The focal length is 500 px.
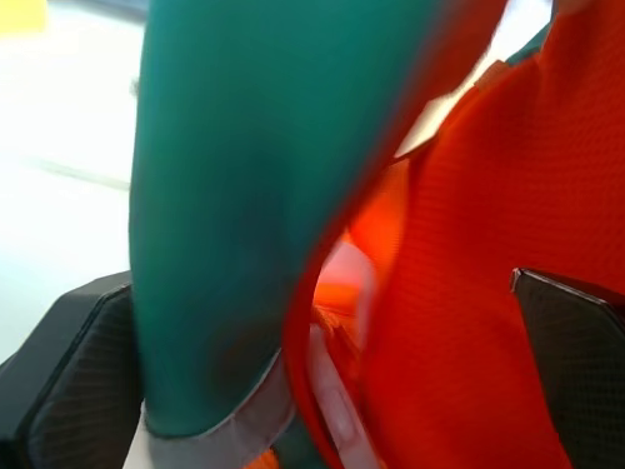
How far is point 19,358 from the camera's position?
0.064 meters

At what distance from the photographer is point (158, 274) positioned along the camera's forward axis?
0.073 meters

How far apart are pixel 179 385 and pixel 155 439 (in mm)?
14

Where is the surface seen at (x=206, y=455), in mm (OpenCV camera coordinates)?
(-19, 40, 88)

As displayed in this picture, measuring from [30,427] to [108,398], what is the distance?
1.5cm

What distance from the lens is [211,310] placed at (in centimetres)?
7.5

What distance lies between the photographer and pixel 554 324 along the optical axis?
8.8 cm

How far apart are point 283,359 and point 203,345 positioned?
0.017 meters

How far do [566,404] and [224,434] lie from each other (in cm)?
6.0

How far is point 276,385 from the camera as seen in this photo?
0.090 meters

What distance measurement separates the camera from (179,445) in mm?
85

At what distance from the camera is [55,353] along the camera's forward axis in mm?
63

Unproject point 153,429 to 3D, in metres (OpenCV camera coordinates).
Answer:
(-0.028, 0.034, 0.084)

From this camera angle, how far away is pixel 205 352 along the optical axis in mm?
78

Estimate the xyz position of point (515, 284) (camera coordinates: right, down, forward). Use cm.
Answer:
(4.4, 1.1, 10.5)

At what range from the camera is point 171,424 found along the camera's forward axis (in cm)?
8.2
